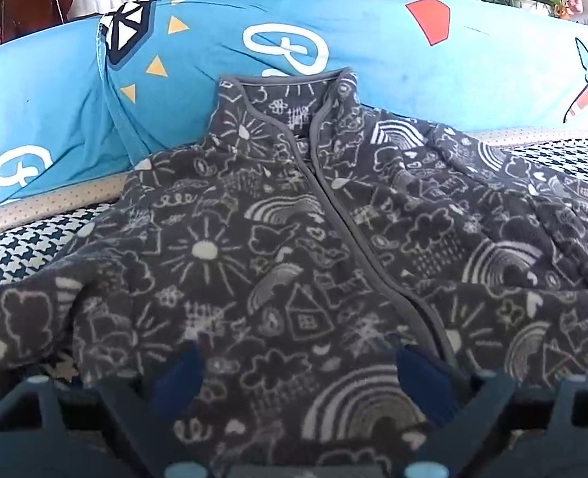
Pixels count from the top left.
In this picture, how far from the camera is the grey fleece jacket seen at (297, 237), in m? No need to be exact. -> The depth is 0.27m.
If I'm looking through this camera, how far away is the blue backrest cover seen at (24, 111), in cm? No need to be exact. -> Depth: 32cm.
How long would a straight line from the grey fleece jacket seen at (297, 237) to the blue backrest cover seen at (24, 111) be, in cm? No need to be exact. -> Around 30cm, point to point.
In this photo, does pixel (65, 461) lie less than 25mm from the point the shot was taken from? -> Nope.
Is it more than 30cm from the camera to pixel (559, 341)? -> Nope.
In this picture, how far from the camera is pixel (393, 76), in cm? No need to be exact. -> Depth: 40cm.
